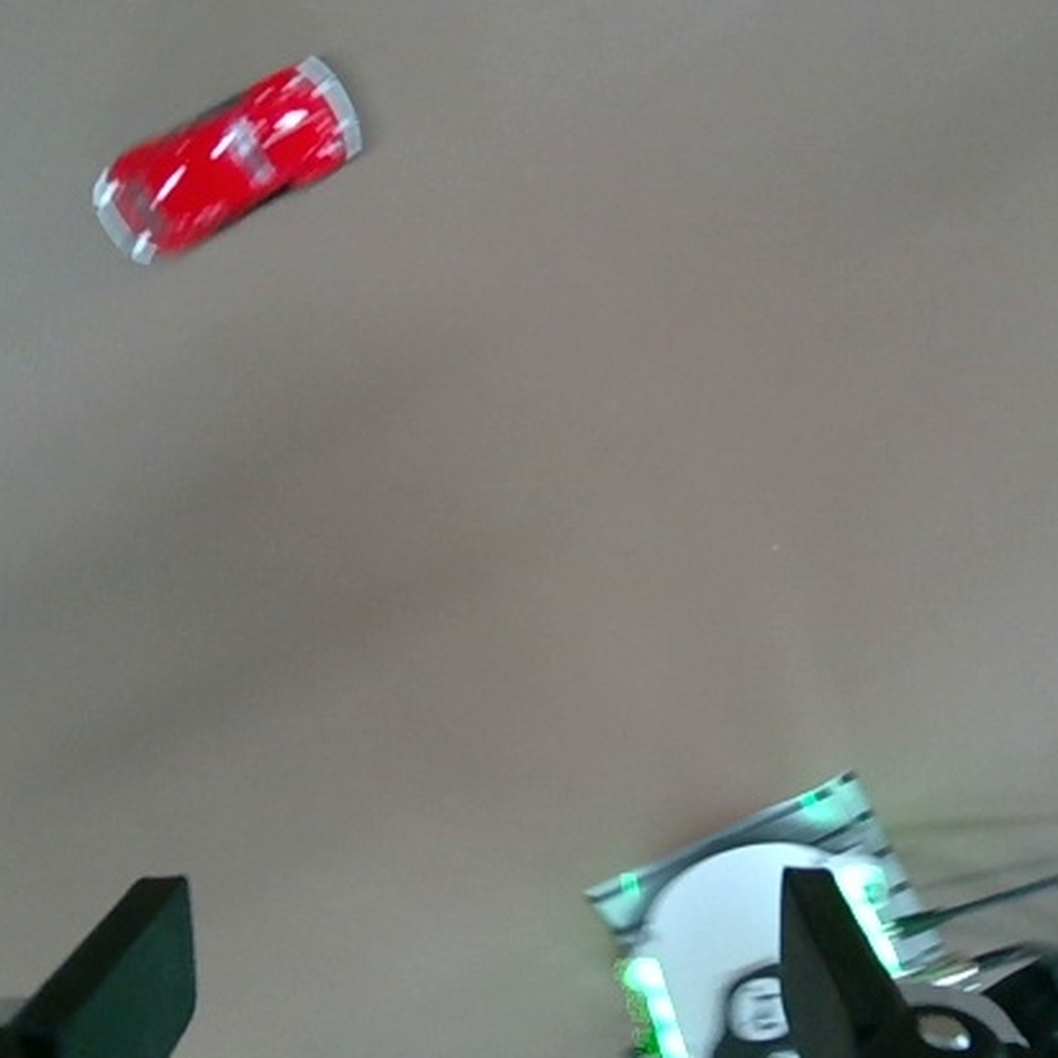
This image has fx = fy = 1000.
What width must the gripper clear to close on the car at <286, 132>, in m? That'd be about 0.04 m.
